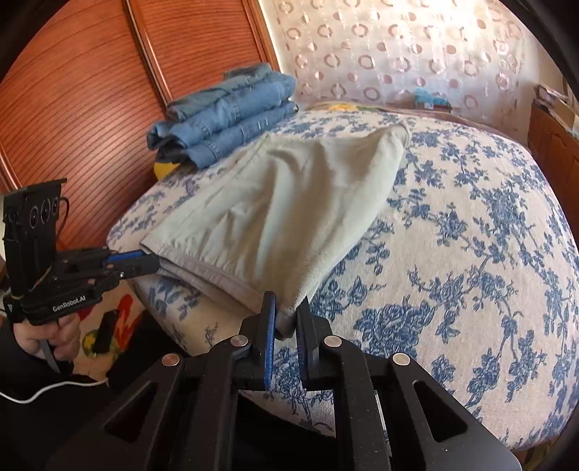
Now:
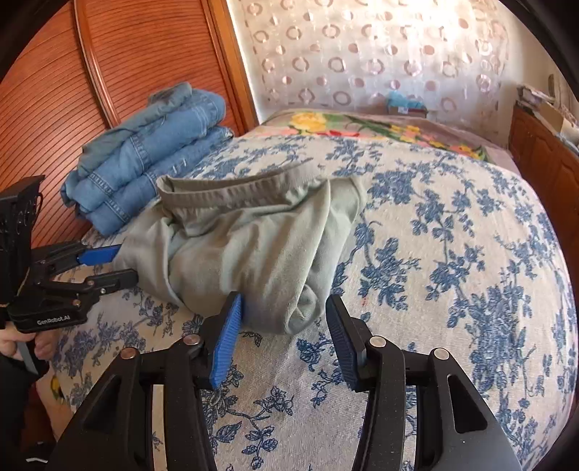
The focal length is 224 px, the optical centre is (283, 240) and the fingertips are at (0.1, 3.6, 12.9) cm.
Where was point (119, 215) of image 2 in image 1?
[214, 151]
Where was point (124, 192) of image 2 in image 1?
[220, 135]
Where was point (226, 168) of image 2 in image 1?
[301, 127]
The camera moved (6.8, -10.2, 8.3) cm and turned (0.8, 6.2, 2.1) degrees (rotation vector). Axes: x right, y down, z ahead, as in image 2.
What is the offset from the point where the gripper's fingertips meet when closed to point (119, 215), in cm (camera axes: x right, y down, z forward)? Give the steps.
In image 1: (214, 151)
Lens distortion: too large to triangulate
Estimated depth ≈ 24.1 cm
Right of the camera ≈ -22.2 cm
Down from the camera ≈ -3.4 cm
Offset = (right, down, depth) - fingertips = (-22.2, -3.4, 24.1) - (0.1, 3.6, 12.9) = (-22.3, -7.0, 11.2) cm
Would the fingertips close on that exact spot? no
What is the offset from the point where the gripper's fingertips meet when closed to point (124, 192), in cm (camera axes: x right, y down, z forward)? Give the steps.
In image 1: (220, 135)
Lens distortion: too large to triangulate
Estimated depth ≈ 24.5 cm
Right of the camera ≈ -21.8 cm
Down from the camera ≈ -6.5 cm
Offset = (right, down, depth) - fingertips = (-21.8, -6.5, 24.5) - (0.1, 3.6, 12.9) = (-21.9, -10.1, 11.6) cm
Would the fingertips close on that exact spot? no
